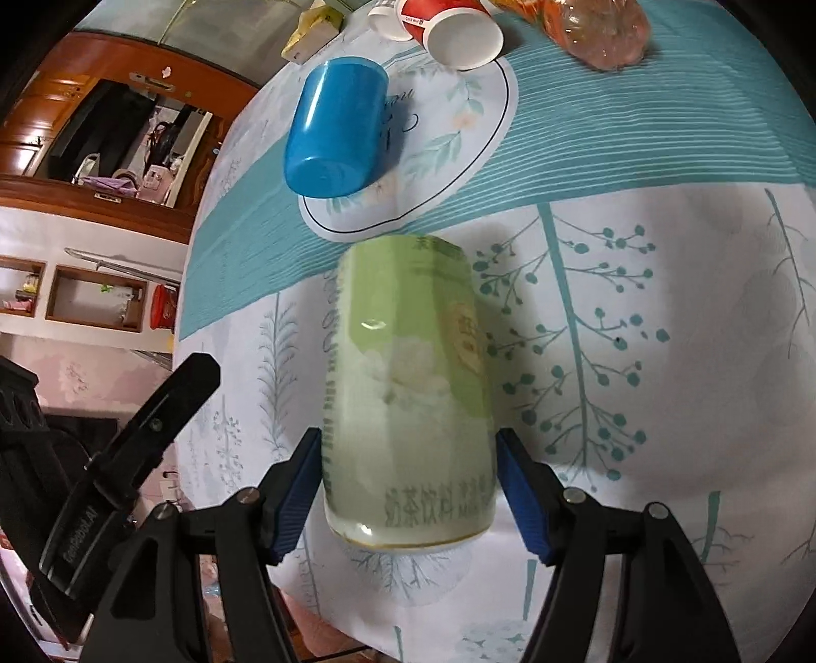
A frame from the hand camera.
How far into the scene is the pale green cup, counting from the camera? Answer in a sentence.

The depth is 0.089 metres.

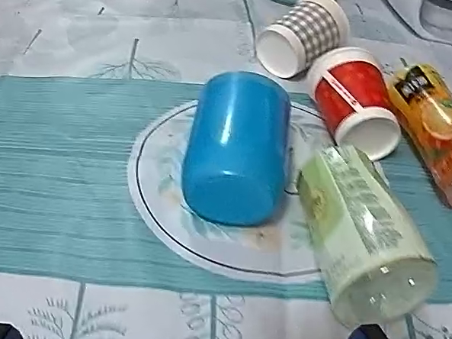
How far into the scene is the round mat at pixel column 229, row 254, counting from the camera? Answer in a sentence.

The depth is 0.304 metres.

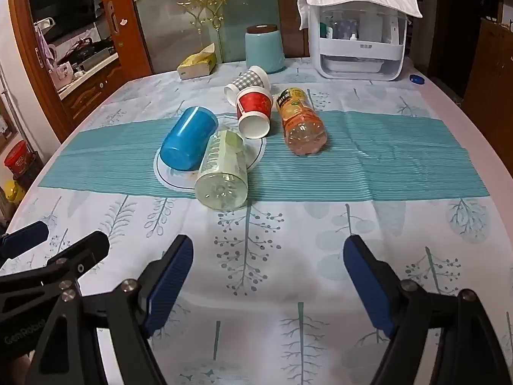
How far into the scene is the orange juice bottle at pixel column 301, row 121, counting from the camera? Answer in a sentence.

The depth is 0.321 metres.

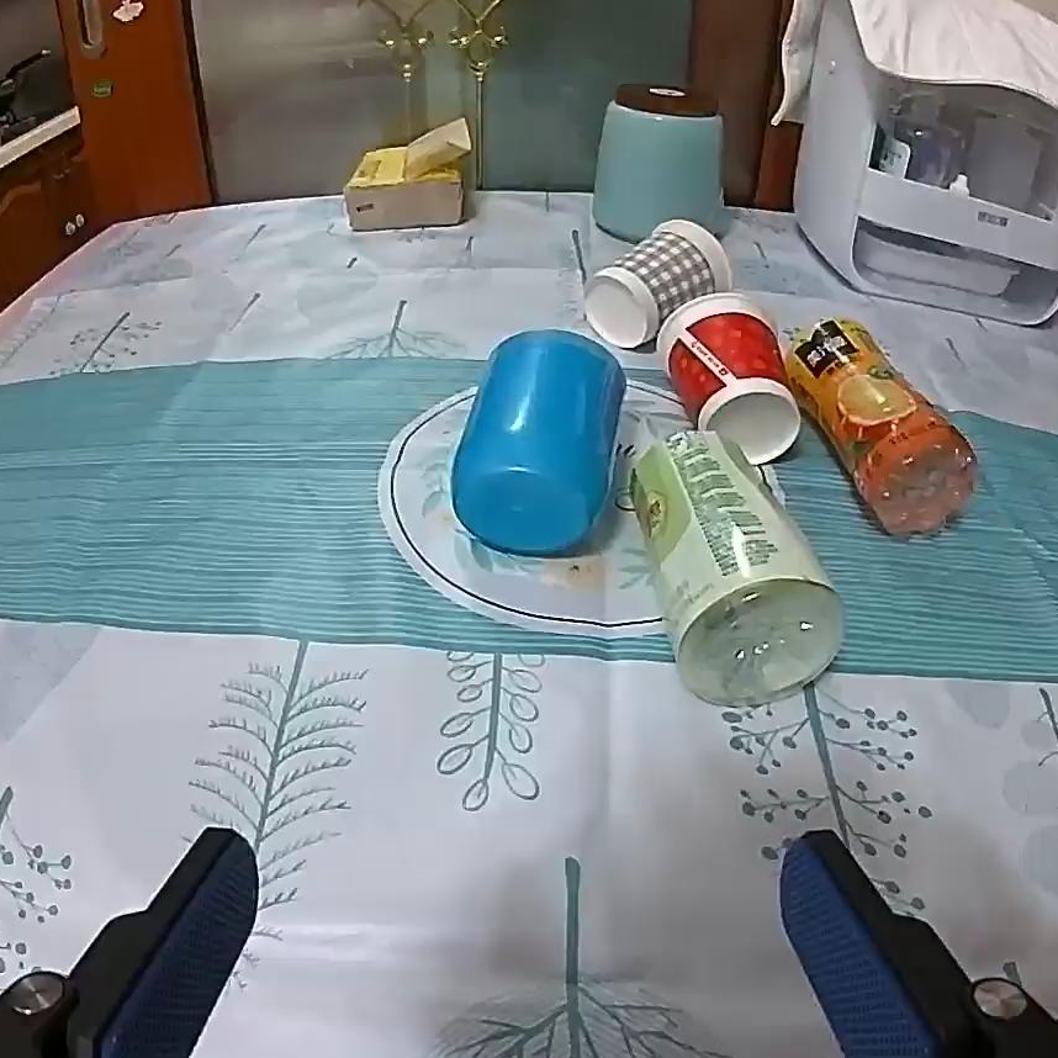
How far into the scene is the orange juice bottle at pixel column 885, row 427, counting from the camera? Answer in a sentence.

The depth is 0.324 metres.

